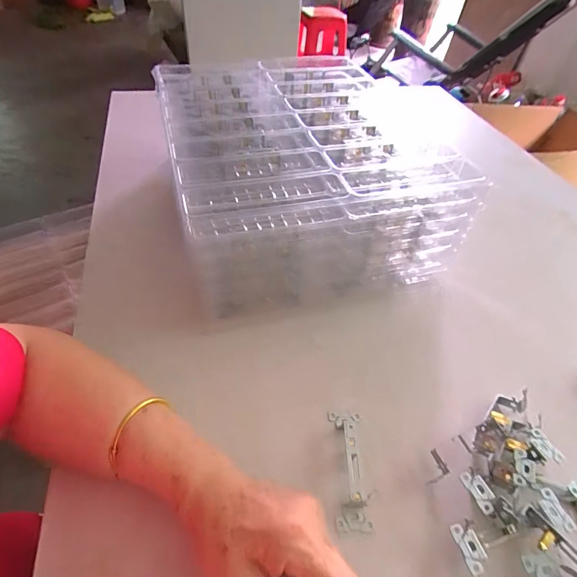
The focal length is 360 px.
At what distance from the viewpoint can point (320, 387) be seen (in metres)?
0.40

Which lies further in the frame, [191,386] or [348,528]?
[191,386]

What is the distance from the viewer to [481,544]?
292 mm

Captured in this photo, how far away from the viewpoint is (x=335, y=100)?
0.59 m

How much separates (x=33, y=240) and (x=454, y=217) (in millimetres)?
919

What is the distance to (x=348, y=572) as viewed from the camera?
0.720 ft

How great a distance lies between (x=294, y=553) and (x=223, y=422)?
0.586 ft

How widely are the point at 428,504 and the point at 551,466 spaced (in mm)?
131

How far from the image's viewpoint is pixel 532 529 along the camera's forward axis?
31.5 centimetres

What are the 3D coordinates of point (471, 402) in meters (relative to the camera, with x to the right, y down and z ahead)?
(0.195, 0.122, 0.383)

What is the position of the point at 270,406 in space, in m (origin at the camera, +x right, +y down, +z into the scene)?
(-0.019, 0.127, 0.389)

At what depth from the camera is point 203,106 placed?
544 mm

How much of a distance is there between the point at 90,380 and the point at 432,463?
0.32 m

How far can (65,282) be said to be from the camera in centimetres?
79.4

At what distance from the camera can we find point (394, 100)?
1.10 meters

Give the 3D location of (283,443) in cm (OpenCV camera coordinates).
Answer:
(-0.5, 15.7, 36.4)

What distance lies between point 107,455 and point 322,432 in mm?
197

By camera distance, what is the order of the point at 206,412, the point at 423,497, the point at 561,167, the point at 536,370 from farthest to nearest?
the point at 561,167 > the point at 536,370 > the point at 206,412 > the point at 423,497

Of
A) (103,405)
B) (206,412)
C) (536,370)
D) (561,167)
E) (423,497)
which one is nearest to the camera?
(103,405)

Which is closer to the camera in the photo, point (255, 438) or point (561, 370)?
point (255, 438)

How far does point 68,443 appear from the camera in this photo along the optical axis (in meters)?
0.29

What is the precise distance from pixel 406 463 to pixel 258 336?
206 mm

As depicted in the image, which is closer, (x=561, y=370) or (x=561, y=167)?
(x=561, y=370)
